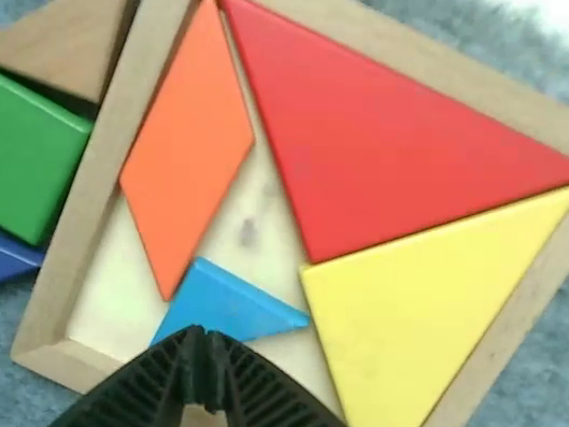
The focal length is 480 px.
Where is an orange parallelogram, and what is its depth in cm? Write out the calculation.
Position in the image: (187, 142)
Endpoints: (142, 126), (238, 171)
Size in pixels = sqrt((238 - 142)**2 + (171 - 126)**2) = 106 px
Physical size ~ 2.5 cm
Depth = focal length * physical size / size in pixels = 480 * 2.5 / 106 = 11.3 cm
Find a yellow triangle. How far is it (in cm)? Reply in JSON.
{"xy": [414, 313], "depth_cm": 12.1}
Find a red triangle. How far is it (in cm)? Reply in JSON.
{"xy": [365, 130], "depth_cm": 11.1}
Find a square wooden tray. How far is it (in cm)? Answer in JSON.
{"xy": [111, 194], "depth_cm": 11.9}
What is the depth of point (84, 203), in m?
0.119
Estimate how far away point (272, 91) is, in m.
0.110
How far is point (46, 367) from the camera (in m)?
0.131
